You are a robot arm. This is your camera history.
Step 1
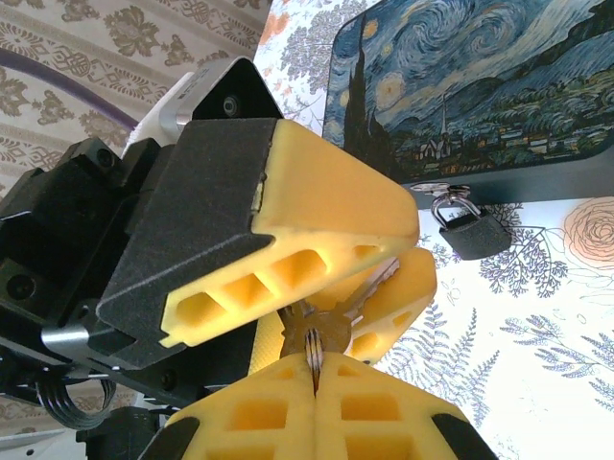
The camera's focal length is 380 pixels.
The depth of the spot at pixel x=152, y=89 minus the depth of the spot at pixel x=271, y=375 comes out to 49.6 centimetres.
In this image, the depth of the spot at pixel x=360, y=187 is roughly 8.3 centimetres.
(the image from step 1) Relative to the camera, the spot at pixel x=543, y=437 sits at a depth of 19.7 centimetres.
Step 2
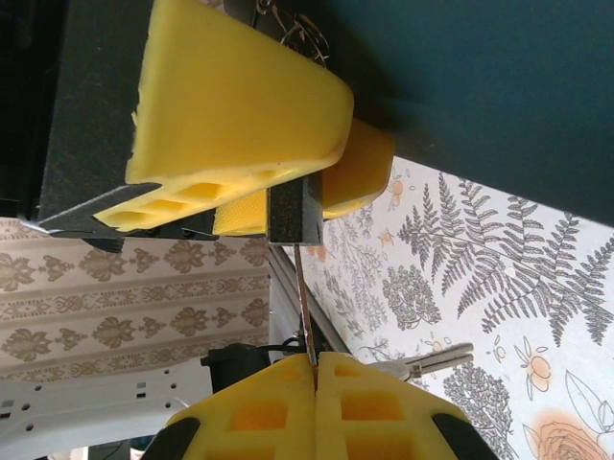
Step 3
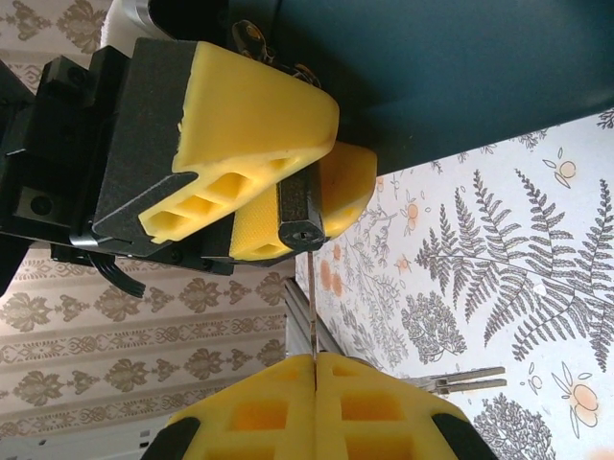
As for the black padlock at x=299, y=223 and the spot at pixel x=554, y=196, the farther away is the spot at pixel x=554, y=196.
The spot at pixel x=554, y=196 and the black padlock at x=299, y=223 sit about 13.7 centimetres from each other.
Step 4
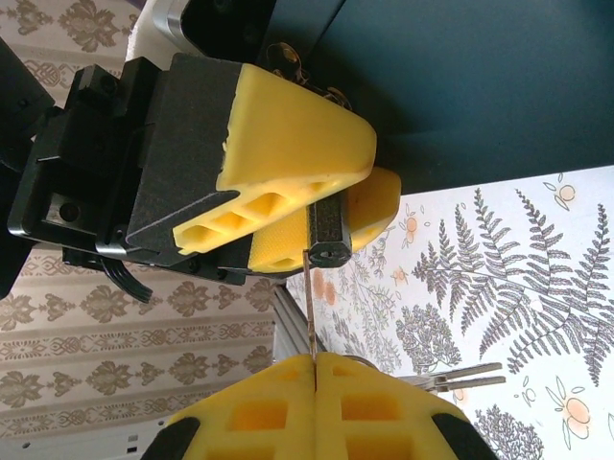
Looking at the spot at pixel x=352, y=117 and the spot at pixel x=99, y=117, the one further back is the spot at pixel x=99, y=117.
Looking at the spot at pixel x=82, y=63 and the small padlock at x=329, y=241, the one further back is the spot at pixel x=82, y=63.
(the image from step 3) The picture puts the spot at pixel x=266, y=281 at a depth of 70.0 centimetres.
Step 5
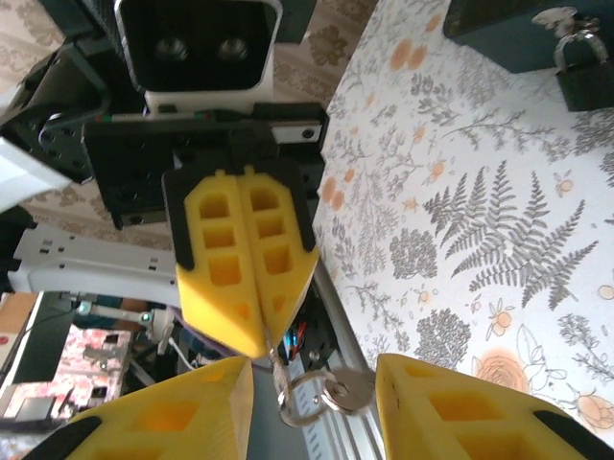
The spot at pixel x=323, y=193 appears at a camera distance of 57.1 centimetres.
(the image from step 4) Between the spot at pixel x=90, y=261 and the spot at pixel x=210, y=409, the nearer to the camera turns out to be the spot at pixel x=210, y=409.
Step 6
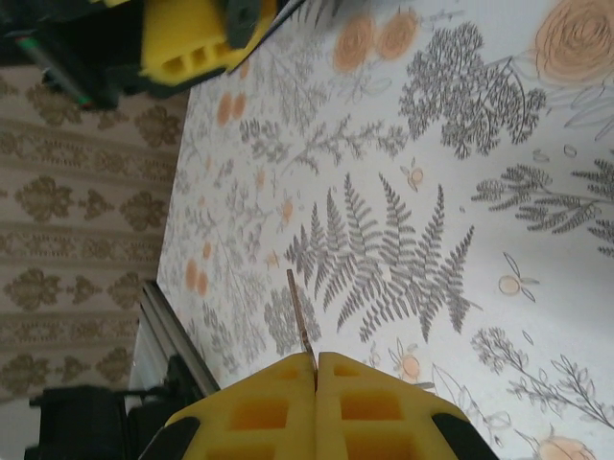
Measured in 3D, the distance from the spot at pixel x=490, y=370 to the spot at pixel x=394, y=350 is 5.3 centimetres.
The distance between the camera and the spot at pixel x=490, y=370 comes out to 16.0 centimetres.
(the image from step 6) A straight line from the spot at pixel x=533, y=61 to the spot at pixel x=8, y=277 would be 67.6 centimetres long.
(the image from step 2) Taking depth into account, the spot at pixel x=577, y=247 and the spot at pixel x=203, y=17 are 17.5 centimetres apart.
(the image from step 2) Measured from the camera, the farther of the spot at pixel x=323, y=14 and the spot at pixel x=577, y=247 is the spot at pixel x=577, y=247.
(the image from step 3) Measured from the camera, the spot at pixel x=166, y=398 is 69.9 centimetres away.
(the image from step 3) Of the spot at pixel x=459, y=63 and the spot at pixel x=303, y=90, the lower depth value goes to the spot at pixel x=459, y=63.
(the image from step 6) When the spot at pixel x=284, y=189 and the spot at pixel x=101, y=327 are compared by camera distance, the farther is the spot at pixel x=101, y=327.
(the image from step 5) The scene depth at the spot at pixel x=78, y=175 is 24.7 centimetres.
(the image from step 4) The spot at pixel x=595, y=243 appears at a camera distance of 16.2 centimetres.
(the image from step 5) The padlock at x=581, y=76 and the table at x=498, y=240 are 11.8 centimetres apart.
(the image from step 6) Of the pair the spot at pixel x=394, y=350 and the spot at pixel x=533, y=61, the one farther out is the spot at pixel x=394, y=350.
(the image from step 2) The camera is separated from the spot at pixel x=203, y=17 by 6.1 centimetres.
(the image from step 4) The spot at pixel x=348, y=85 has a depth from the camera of 10.5 centimetres.
